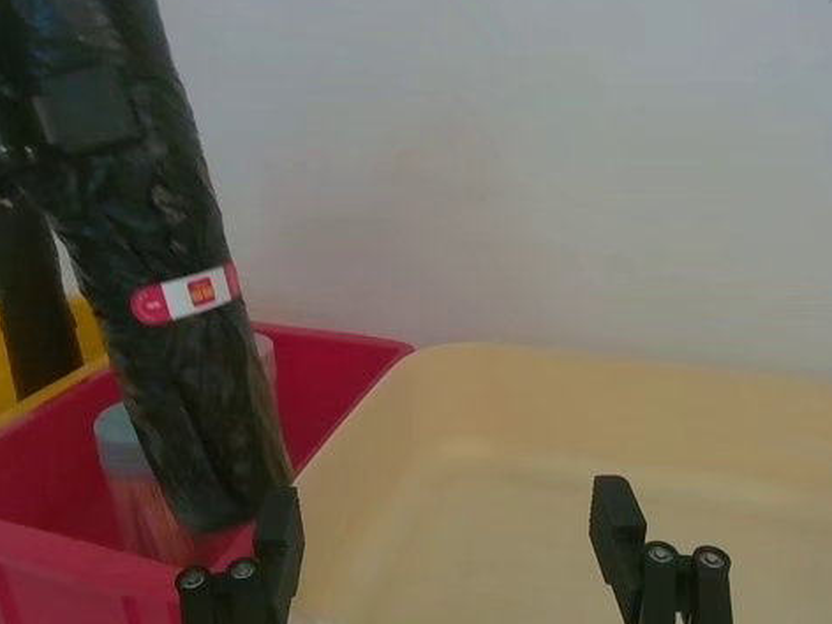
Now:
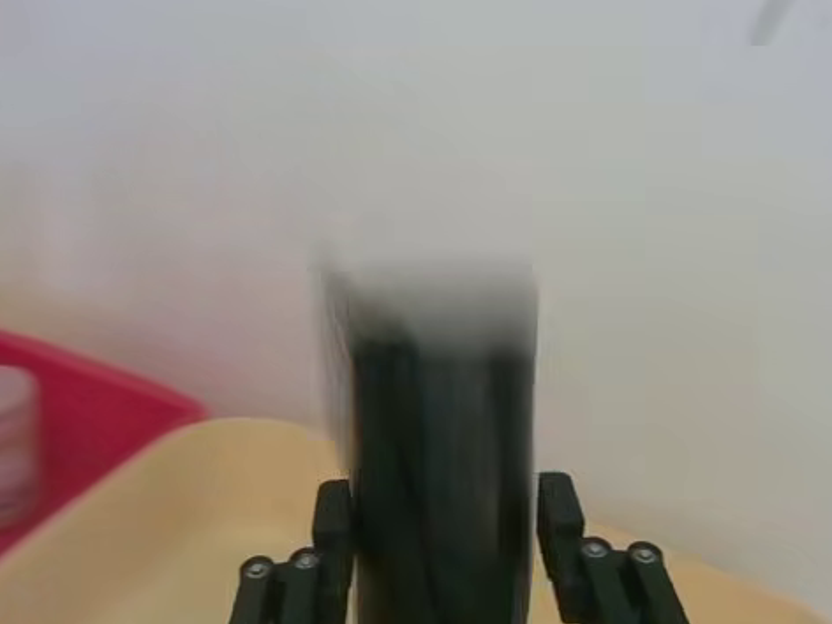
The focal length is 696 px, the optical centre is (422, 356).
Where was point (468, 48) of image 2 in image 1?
[616, 4]
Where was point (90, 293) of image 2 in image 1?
[272, 292]
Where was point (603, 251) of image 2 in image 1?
[753, 151]
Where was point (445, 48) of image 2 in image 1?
[595, 8]
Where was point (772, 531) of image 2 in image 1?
out of view
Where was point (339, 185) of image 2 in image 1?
[505, 145]
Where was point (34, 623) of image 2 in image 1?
[345, 521]
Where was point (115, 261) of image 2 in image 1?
[296, 257]
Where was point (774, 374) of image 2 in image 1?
out of view
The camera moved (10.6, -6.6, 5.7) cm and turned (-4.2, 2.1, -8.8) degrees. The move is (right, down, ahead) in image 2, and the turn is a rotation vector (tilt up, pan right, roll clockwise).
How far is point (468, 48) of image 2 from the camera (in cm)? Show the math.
Match in image 1: (616, 4)
Lens distortion: small
Corrected for the turn = (616, 4) rotated by (4.2, -2.1, 8.8) degrees = (653, -25)
Disparity in x = 653 − 468 = 185 px
Pixels from centre = 653 − 422 = 231 px
Depth = (focal length × move right − pixels from centre × move ahead) ÷ disparity = (696 × 10.6 − 231 × 5.7) ÷ 185 = (7377.6 − 1316.7) ÷ 185 = 6060.9 ÷ 185 = 32.8 cm
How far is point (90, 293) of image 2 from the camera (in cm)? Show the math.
Match in image 1: (272, 292)
Lens distortion: small
Corrected for the turn = (272, 292) rotated by (4.2, -2.1, 8.8) degrees = (259, 215)
Disparity in x = 259 − 90 = 169 px
Pixels from centre = 259 − 422 = -163 px
Depth = (focal length × move right − pixels from centre × move ahead) ÷ disparity = (696 × 10.6 − (-163) × 5.7) ÷ 169 = (7377.6 − (-929.1)) ÷ 169 = 8306.7 ÷ 169 = 49.2 cm
